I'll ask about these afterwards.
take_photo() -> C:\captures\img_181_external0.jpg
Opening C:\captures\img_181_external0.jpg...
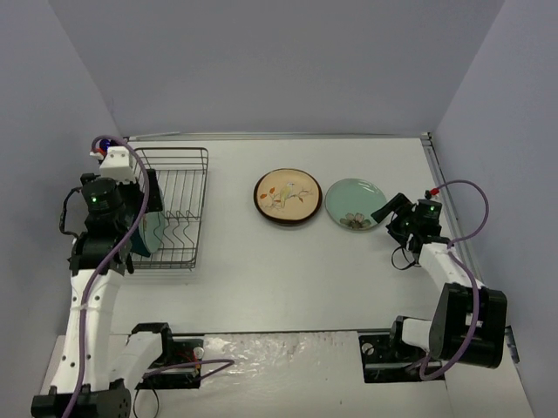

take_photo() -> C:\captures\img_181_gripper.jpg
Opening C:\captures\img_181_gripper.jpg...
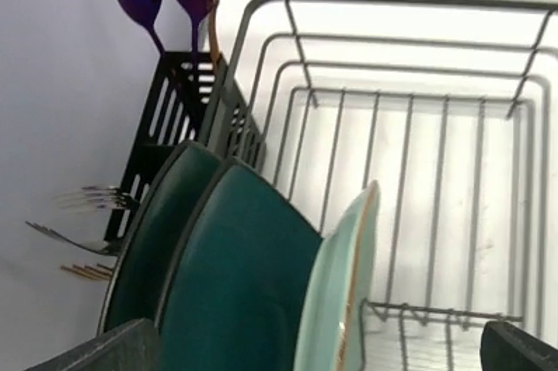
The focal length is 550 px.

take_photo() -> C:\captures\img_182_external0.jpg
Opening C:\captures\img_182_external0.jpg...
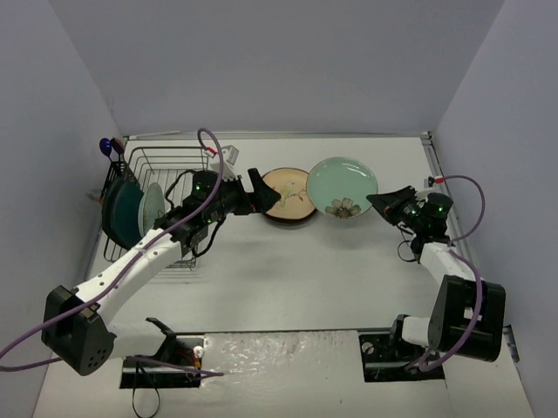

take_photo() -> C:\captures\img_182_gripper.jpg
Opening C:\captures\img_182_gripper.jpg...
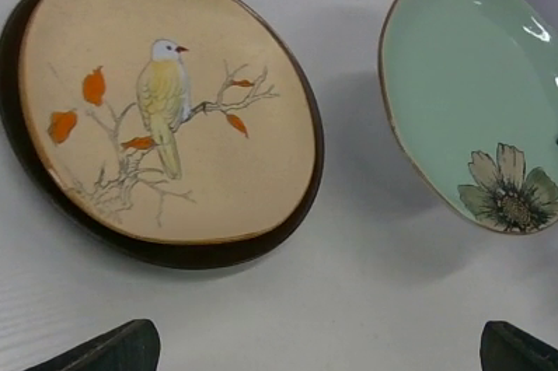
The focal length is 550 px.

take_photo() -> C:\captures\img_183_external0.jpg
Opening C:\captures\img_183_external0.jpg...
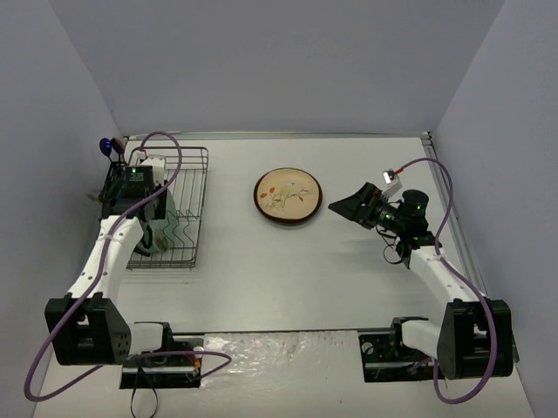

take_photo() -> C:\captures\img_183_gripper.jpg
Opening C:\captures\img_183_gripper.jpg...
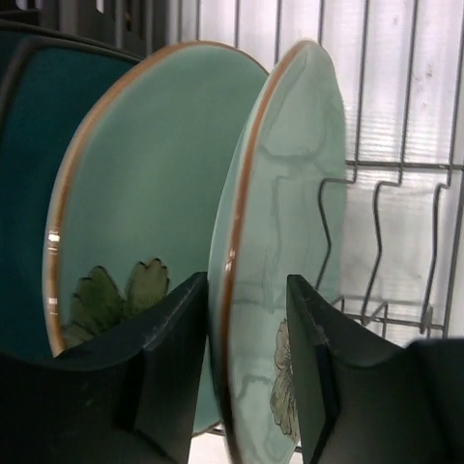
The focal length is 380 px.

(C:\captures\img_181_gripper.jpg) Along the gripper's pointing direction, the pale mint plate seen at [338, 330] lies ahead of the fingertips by 1.8 inches.
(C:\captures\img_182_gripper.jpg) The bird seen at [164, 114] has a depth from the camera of 14.7 inches.
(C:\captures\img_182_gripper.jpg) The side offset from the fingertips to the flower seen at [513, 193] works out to 4.9 inches to the right.
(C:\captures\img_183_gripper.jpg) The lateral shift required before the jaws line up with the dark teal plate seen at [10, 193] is 3.2 inches to the left.
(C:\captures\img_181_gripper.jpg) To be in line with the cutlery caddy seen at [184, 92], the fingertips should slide 4.4 inches to the left.
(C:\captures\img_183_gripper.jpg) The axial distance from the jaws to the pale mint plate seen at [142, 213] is 0.9 inches.
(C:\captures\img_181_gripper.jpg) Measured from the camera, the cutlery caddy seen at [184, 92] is 16.1 inches away.
